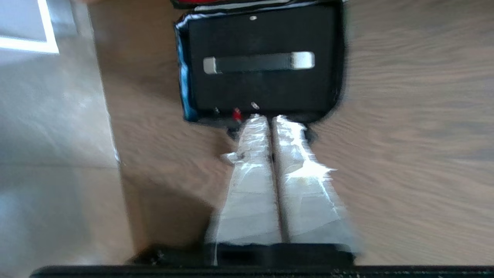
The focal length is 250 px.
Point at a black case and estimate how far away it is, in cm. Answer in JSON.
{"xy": [242, 33], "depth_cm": 43.8}
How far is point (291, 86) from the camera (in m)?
0.427
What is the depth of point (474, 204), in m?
0.489
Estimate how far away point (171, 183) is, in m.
0.752
